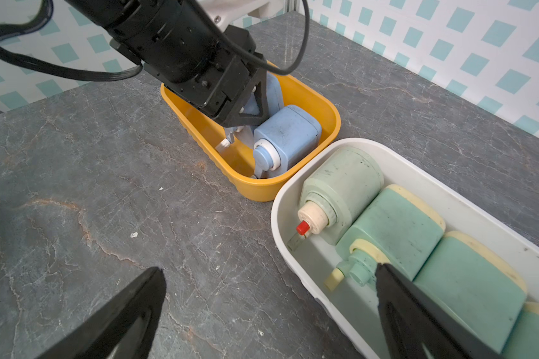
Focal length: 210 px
- If the end effector should aim straight at the white oval plastic tray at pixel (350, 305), what in-plane move is needed? Roughly is fine. Don't use digits.
- right by seventy-nine millimetres, down by one hundred twenty-two millimetres
- By how much, and which way, is the yellow box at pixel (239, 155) off to the side of the gripper? Roughly is fine. Don't use digits.
- left by forty-four millimetres
- How far does the hand need to go straight ahead to be even with the white oval plastic tray? Roughly is fine. Don't use digits.
- sixty-seven millimetres
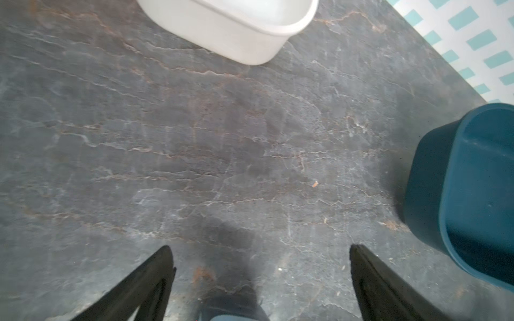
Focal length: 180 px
- If the end effector should aim straight at the white bin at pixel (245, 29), what in-plane move is needed? Roughly is fine. Don't use digits.
- left by eleven millimetres, up by one hundred seven millimetres
- How far does the hand need to go straight ahead to be even with the white bin? Roughly is fine. Don't use digits.
- one hundred two millimetres
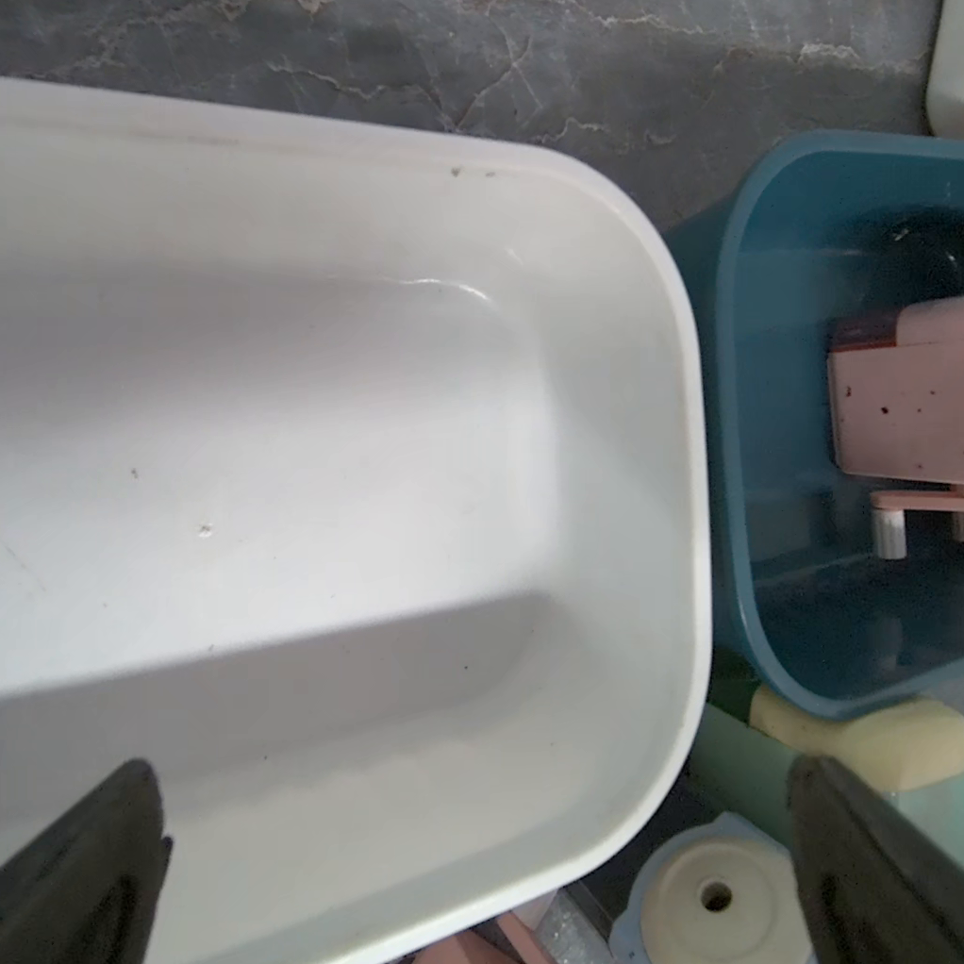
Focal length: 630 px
- If the end effector should aim straight at the white bin at pixel (91, 426), what in-plane move is needed? Roughly is fine. Don't use digits.
- left by ninety-eight millimetres, up by seventeen millimetres
- How far does the hand need to go straight ahead to be even with the white bin at pixel (91, 426)? Roughly is fine. Don't use digits.
- eighty-seven millimetres
